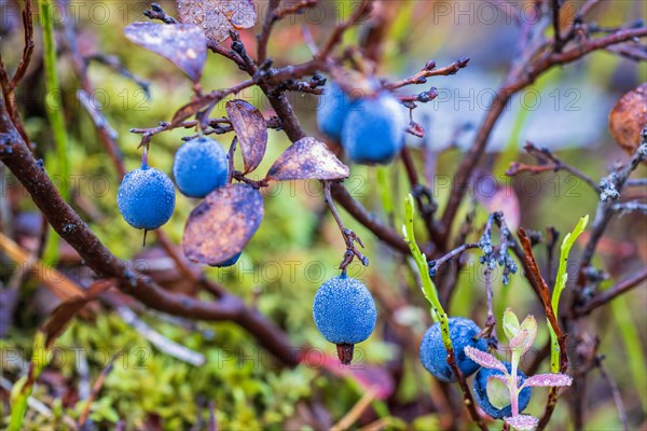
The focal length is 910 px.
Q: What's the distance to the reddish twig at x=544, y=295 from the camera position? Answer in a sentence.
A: Measured from the camera, the reddish twig at x=544, y=295 is 12.7 centimeters away.
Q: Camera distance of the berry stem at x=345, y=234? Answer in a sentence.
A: The distance from the camera to the berry stem at x=345, y=234 is 12.3 centimeters.
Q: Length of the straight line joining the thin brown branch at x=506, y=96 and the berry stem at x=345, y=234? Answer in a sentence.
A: The actual distance between the thin brown branch at x=506, y=96 and the berry stem at x=345, y=234 is close to 7.1 centimeters.
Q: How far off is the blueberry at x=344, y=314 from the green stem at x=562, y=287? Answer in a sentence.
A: The green stem at x=562, y=287 and the blueberry at x=344, y=314 sit about 3.1 centimeters from each other.
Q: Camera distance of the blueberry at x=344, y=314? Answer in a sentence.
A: From where the picture was taken, the blueberry at x=344, y=314 is about 12.2 centimeters away.
